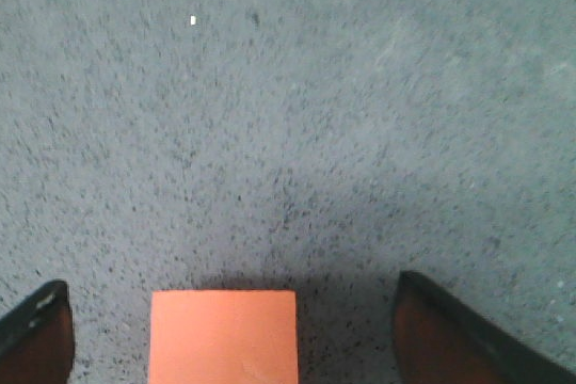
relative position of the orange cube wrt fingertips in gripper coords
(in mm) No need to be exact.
left by 6mm, down by 71mm, forward by 67mm
